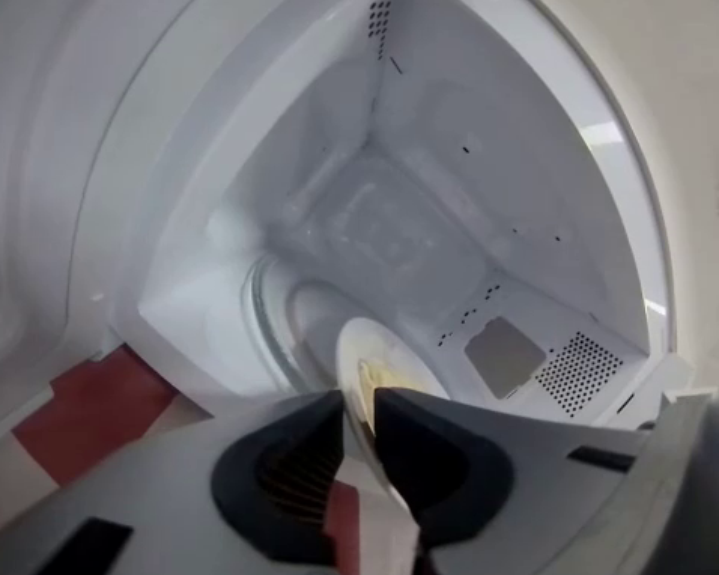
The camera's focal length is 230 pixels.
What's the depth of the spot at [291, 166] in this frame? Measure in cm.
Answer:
~18.5cm.
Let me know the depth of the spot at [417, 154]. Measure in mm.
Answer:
~227mm.
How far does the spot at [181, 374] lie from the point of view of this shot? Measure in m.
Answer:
~0.085m.
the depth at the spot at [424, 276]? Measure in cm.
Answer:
~33.9cm.
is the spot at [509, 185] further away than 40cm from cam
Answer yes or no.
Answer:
No.
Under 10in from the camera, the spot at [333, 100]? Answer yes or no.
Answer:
Yes.
